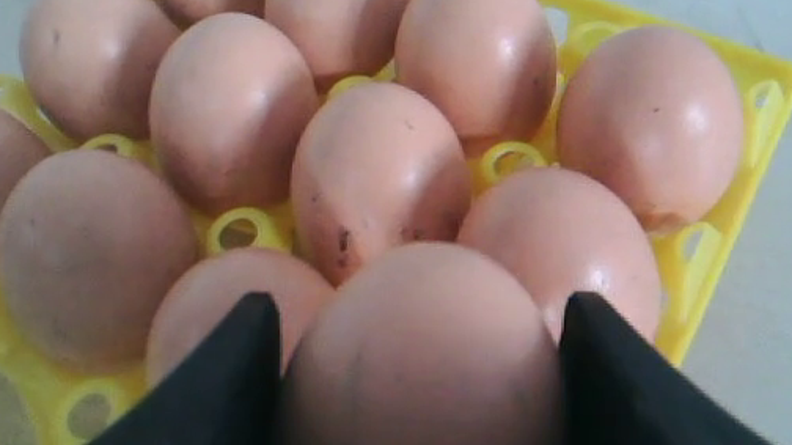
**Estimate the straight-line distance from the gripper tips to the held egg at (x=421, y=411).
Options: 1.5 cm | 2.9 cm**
2.9 cm

